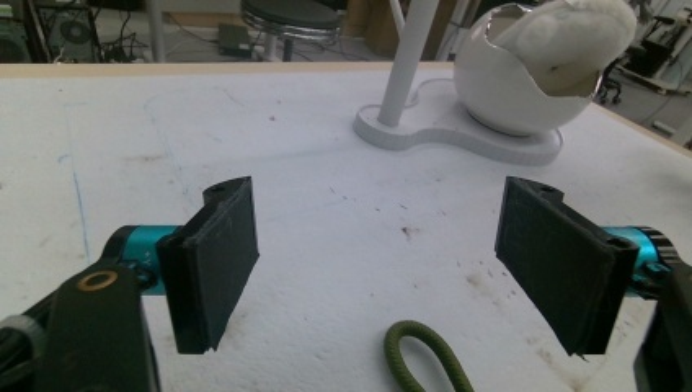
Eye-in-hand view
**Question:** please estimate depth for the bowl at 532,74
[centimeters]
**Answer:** I'd say 31.8 centimeters.

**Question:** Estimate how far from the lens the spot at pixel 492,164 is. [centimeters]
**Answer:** The depth is 33.3 centimeters.

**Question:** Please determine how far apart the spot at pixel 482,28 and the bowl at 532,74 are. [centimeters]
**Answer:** They're about 6.3 centimeters apart.

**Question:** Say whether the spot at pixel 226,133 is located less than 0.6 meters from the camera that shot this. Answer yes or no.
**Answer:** yes

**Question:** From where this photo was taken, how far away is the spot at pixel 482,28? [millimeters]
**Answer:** 327 millimeters, roughly.

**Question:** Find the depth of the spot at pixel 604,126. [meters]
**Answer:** Approximately 0.525 meters.

